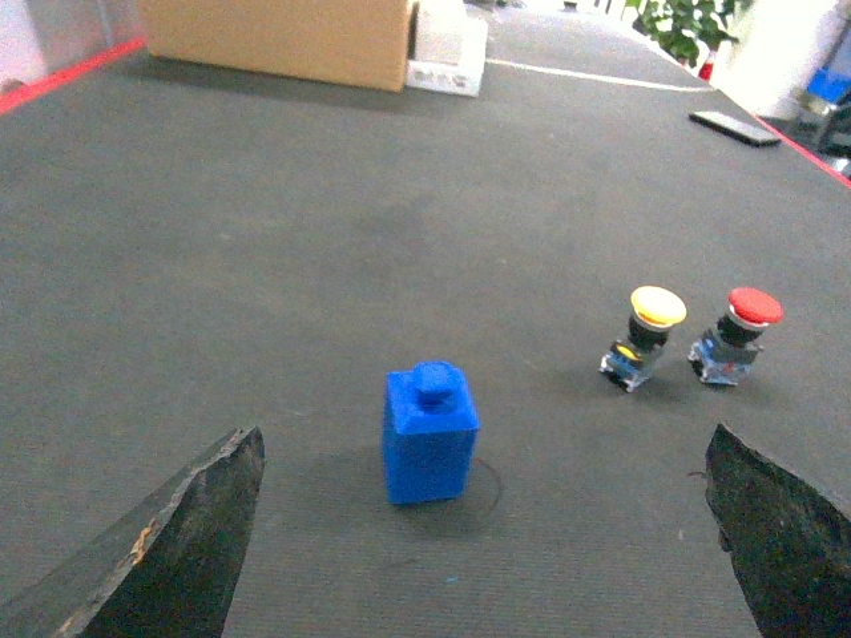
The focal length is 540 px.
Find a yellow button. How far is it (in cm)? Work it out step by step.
Pixel: (657, 305)
Opposite edges: (630, 298), (685, 314)
Span in the image = √((685 - 630)² + (314 - 298)²) = 57 px
Actual span ≈ 4.0 cm
Distance = focal length · actual span / span in the image = 540 · 4.0 / 57 = 37.9 cm
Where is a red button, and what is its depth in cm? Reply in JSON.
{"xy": [751, 305], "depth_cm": 40.7}
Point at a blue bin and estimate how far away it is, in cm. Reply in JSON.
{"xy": [430, 411], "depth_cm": 29.1}
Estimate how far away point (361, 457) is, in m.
0.350
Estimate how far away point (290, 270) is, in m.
0.504
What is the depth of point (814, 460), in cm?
39.6
